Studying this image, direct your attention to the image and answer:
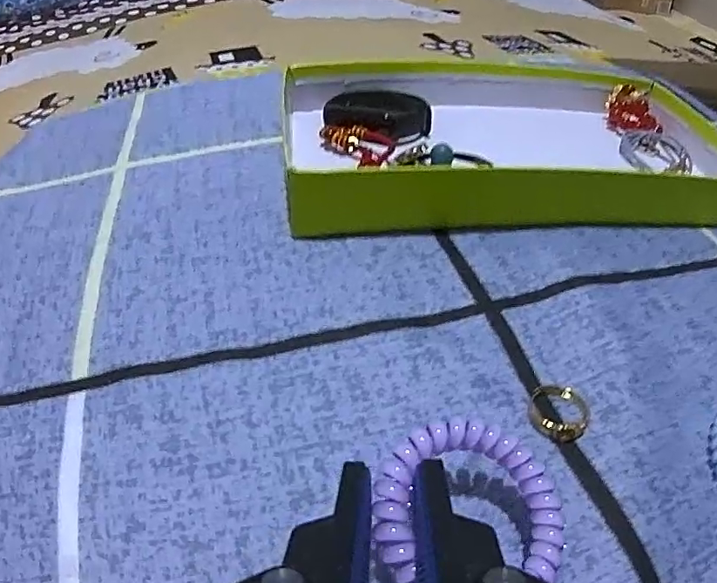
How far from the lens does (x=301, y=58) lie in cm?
65.3

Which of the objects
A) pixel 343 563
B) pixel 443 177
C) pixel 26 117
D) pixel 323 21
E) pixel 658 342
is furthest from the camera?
pixel 323 21

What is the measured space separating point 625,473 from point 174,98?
0.378m

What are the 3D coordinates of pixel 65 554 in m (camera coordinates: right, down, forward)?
(-0.086, 0.074, 0.125)

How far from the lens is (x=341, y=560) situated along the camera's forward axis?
0.251 ft

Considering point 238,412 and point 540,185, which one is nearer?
point 238,412

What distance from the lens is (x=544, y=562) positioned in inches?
4.29

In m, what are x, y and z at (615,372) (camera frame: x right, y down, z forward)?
(0.094, 0.029, 0.179)

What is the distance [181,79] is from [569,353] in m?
0.584

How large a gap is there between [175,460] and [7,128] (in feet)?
1.909

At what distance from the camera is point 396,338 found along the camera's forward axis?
191 millimetres

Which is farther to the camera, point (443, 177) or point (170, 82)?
point (170, 82)

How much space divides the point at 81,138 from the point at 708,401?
0.396 meters

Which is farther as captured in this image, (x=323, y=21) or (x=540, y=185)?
(x=323, y=21)

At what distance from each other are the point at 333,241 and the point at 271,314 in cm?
5.0

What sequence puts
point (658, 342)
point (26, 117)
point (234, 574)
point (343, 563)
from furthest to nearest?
point (26, 117) > point (658, 342) > point (234, 574) > point (343, 563)

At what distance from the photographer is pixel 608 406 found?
0.168m

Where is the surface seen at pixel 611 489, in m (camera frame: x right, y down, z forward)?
(0.077, 0.059, 0.142)

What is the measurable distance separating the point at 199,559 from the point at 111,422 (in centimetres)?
5.9

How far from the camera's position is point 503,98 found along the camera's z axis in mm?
354

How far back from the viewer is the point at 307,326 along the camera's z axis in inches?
7.76

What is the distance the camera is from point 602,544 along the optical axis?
0.129 metres

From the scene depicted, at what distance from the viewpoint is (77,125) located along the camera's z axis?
351 millimetres
